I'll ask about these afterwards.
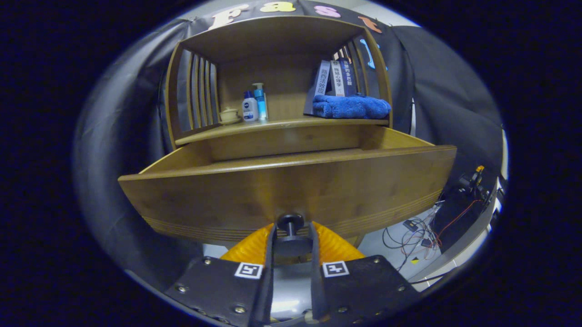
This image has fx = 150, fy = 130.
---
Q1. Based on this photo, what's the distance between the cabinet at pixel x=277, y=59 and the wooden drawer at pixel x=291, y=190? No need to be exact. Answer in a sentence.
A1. Taking depth into account, the cabinet at pixel x=277, y=59 and the wooden drawer at pixel x=291, y=190 are 699mm apart.

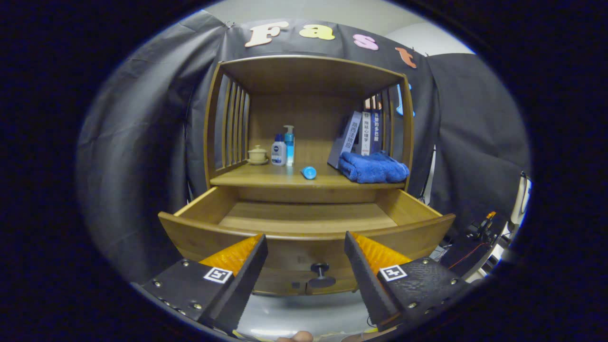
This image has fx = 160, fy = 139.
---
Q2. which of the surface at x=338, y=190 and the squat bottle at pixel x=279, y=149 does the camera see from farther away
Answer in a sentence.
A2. When the surface at x=338, y=190 and the squat bottle at pixel x=279, y=149 are compared by camera distance, the farther is the squat bottle at pixel x=279, y=149.

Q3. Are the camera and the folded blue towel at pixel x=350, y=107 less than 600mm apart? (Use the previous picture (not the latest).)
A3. yes

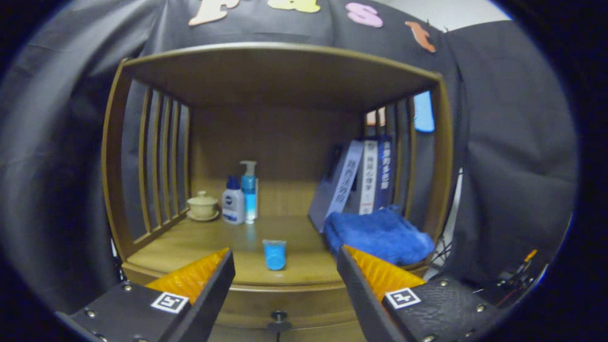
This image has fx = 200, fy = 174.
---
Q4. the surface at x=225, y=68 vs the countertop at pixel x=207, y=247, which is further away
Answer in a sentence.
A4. Of the pair the surface at x=225, y=68 and the countertop at pixel x=207, y=247, the one farther out is the countertop at pixel x=207, y=247.

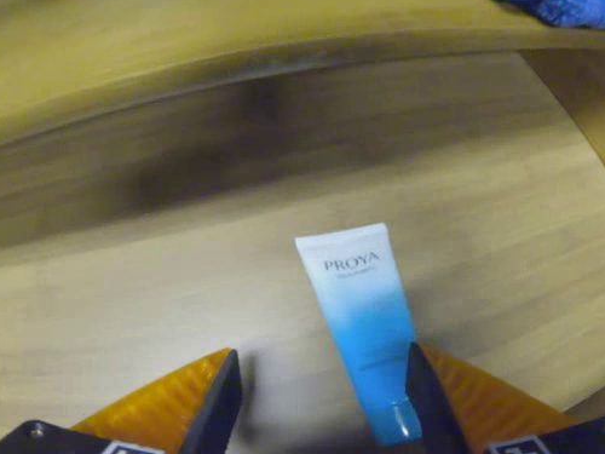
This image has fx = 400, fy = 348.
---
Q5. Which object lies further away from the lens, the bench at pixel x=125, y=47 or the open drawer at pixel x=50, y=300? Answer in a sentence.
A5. Between the bench at pixel x=125, y=47 and the open drawer at pixel x=50, y=300, the one lying at greater depth is the open drawer.

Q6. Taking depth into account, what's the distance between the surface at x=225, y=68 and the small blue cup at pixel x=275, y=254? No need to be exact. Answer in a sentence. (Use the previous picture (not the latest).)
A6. As the crow flies, the surface at x=225, y=68 to the small blue cup at pixel x=275, y=254 is 371mm.

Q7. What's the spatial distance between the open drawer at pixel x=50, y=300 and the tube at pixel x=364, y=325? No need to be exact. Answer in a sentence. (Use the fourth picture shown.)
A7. Taking depth into account, the open drawer at pixel x=50, y=300 and the tube at pixel x=364, y=325 are 185mm apart.

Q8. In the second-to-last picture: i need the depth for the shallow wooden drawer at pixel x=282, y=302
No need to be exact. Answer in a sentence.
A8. The camera is separated from the shallow wooden drawer at pixel x=282, y=302 by 240mm.

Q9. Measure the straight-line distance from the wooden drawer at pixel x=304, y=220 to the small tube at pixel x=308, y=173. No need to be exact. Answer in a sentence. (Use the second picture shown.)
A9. The real-world distance between the wooden drawer at pixel x=304, y=220 and the small tube at pixel x=308, y=173 is approximately 152mm.

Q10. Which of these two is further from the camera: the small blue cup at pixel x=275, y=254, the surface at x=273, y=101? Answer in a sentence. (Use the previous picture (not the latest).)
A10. Out of the small blue cup at pixel x=275, y=254 and the surface at x=273, y=101, the one further from the camera is the surface at x=273, y=101.

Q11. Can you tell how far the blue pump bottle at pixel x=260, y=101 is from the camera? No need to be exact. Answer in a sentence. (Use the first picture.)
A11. The blue pump bottle at pixel x=260, y=101 lies at roughly 512mm from the camera.

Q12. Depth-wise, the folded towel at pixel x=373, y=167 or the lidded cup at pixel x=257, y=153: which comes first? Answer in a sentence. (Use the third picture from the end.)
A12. For the folded towel at pixel x=373, y=167 versus the lidded cup at pixel x=257, y=153, closer to the camera is the folded towel.

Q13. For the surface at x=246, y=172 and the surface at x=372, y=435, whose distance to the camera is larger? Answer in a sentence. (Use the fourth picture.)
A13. Between the surface at x=246, y=172 and the surface at x=372, y=435, the object deeper in the scene is the surface at x=246, y=172.

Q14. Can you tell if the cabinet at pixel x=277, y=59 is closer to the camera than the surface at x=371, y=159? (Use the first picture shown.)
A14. no

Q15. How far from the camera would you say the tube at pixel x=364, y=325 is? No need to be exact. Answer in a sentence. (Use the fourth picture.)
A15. Looking through the camera, the tube at pixel x=364, y=325 is about 194mm away.

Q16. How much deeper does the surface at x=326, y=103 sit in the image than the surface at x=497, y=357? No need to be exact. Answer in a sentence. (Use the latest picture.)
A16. From the viewpoint, the surface at x=326, y=103 is farther than the surface at x=497, y=357 by approximately 85mm.

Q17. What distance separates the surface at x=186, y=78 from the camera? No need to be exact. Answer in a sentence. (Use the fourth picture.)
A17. Seen from the camera, the surface at x=186, y=78 lies at a depth of 110mm.

